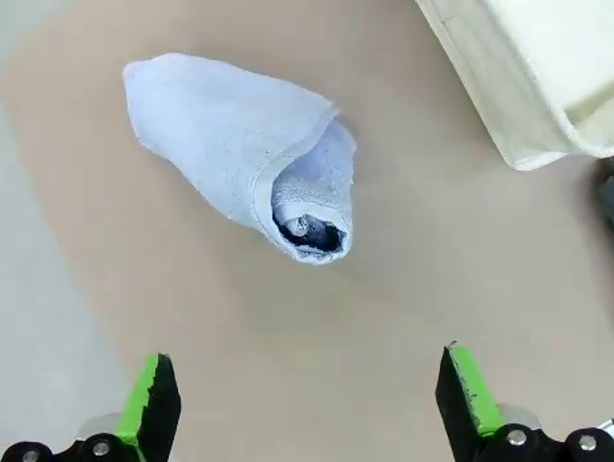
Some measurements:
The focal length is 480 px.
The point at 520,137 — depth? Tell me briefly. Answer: 30.5 cm, roughly.
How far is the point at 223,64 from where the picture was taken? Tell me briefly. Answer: Close to 34.4 cm.
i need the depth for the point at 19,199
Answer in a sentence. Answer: I'd estimate 42.1 cm.
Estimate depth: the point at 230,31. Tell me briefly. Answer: Maybe 37.4 cm.
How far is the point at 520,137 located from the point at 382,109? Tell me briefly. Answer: Close to 11.3 cm.
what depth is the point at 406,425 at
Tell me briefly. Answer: Around 40.8 cm.
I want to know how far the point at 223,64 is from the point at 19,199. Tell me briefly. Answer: 25.5 cm or so.
